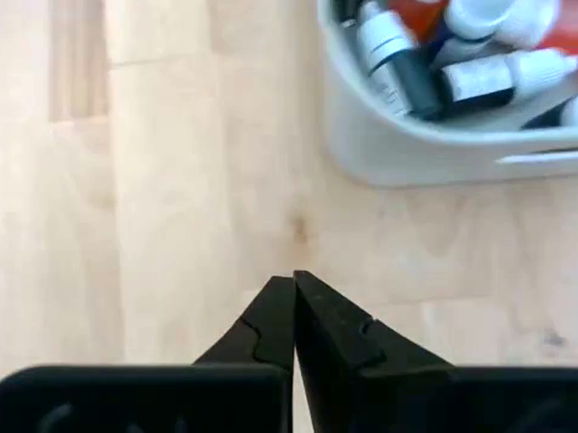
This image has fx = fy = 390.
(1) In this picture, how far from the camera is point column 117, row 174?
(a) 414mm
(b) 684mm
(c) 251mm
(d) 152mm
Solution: d
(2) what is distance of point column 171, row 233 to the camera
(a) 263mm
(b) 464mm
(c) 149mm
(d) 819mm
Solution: c
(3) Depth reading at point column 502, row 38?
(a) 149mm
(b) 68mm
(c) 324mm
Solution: a
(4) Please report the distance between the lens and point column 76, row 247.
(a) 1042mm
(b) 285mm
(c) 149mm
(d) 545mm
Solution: c
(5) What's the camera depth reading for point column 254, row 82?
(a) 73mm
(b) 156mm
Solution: b
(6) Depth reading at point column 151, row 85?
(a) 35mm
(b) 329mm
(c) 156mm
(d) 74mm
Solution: c
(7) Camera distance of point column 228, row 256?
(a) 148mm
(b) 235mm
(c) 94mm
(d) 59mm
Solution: a
